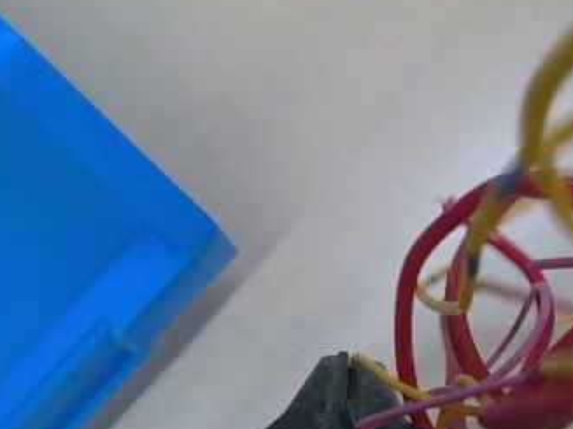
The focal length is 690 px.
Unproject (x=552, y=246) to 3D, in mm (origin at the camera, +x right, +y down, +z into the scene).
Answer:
(94, 11, 233)

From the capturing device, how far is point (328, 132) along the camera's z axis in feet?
0.833

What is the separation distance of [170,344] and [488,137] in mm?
134

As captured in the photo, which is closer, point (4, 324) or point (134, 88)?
point (4, 324)

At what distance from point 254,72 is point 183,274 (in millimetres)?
101

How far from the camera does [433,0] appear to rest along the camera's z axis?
0.867ft

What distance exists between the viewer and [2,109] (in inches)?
10.47

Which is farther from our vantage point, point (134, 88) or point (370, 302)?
point (134, 88)

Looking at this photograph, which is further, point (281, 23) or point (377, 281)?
point (281, 23)

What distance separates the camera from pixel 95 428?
233 mm

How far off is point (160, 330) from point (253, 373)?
40 millimetres

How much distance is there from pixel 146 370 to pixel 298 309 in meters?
0.056

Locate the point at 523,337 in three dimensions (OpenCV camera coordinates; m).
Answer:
(0.081, 0.042, 0.224)

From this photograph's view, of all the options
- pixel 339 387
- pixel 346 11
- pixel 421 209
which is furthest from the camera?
pixel 346 11

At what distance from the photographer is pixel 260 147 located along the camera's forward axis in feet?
0.837

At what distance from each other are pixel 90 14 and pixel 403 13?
0.117 metres

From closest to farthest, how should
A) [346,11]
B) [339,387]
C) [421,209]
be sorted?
[339,387] → [421,209] → [346,11]

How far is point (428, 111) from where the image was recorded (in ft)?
0.827

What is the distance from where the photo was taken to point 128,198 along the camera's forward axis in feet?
0.581

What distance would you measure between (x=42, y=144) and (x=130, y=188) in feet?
0.327

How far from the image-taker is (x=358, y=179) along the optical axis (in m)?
0.248

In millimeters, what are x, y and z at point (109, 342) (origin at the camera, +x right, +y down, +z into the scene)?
(-48, 35, 191)

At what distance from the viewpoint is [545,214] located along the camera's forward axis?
23.6 centimetres
